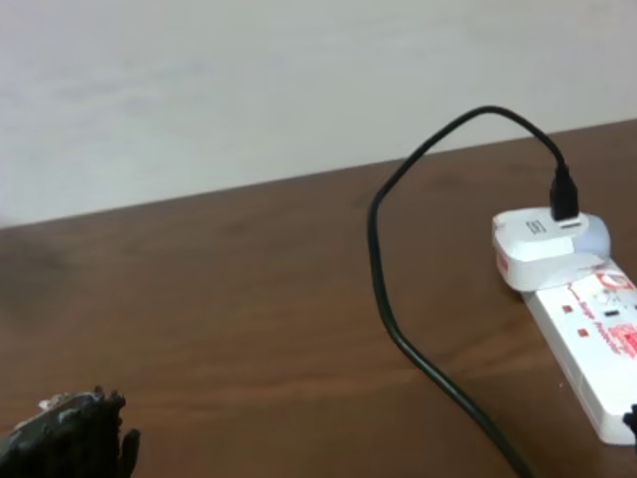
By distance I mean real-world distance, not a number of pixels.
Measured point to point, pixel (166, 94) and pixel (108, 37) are 0.076 meters apart.
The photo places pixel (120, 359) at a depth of 0.399 meters.
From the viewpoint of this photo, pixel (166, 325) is 0.422 meters away.
